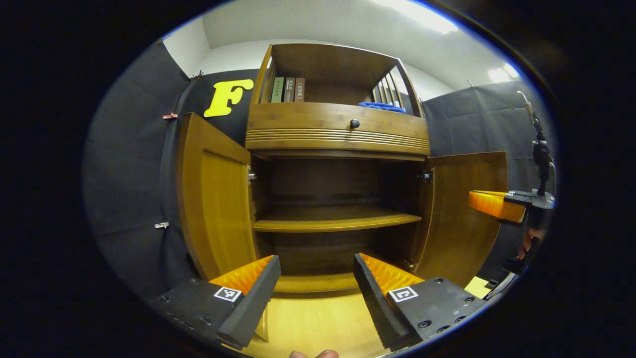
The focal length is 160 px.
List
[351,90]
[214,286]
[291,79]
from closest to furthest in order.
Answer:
[214,286]
[291,79]
[351,90]

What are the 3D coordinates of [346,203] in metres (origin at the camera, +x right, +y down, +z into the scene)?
(0.132, 0.113, 0.700)

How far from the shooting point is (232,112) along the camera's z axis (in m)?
0.695

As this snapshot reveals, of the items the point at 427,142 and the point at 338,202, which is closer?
the point at 427,142

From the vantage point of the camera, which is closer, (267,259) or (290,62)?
(267,259)

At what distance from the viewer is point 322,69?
2.005 feet

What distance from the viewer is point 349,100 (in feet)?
2.432

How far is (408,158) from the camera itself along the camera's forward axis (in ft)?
1.231

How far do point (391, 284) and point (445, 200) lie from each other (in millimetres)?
361

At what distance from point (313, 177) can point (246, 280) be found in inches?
23.66

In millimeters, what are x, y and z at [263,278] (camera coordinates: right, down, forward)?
(-41, 84, 96)

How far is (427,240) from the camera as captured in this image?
1.172 feet

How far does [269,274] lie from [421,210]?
46.4 cm

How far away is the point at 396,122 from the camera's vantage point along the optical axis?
359 millimetres

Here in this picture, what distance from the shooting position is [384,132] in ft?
1.165

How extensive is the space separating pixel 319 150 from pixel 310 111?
0.110m

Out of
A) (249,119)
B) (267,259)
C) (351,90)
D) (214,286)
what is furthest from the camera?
(351,90)

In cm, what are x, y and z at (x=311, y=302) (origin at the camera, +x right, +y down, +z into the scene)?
(-1.8, 40.3, 34.1)

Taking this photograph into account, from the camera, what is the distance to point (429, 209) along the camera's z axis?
14.54 inches

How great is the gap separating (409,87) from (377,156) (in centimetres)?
37.5

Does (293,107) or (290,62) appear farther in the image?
(290,62)

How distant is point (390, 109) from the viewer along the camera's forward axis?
0.431 m

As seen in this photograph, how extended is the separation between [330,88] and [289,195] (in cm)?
67.1
